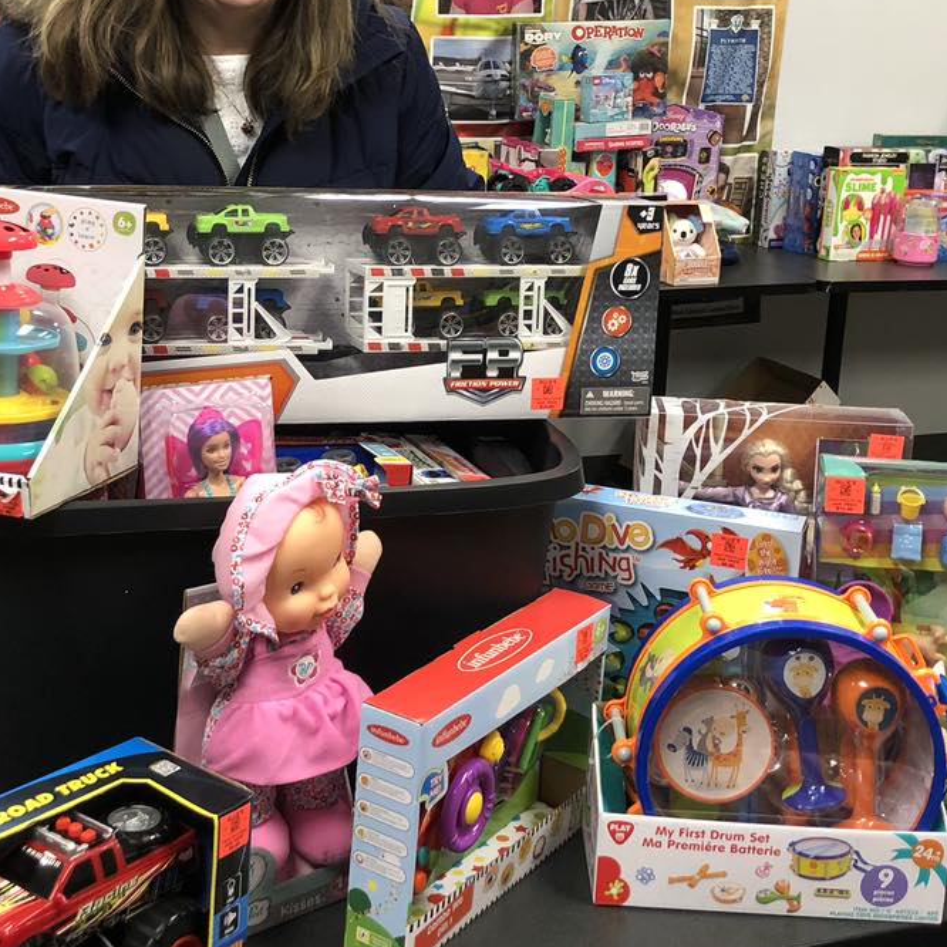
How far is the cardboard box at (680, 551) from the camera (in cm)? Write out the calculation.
Endpoints: (603, 666), (808, 532)
True size ≈ 20.3 cm
Size in the image = √((808 − 603)² + (666 − 532)²) = 245 px
Focal length ≈ 1410 px
Depth = focal length × true size ÷ size in the image = 1410 × 20.3 ÷ 245 = 116.8 cm
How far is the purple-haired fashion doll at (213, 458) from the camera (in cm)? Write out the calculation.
Endpoints: (212, 408), (212, 497)
True size ≈ 6.7 cm
Size in the image = 497 − 408 = 89 px
Depth = focal length × true size ÷ size in the image = 1410 × 6.7 ÷ 89 = 106.1 cm
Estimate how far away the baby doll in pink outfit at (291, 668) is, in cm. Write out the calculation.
Endpoints: (309, 462), (278, 877)
True size ≈ 27.5 cm
Size in the image = √((309 − 278)² + (877 − 462)²) = 416 px
Depth = focal length × true size ÷ size in the image = 1410 × 27.5 ÷ 416 = 93.2 cm
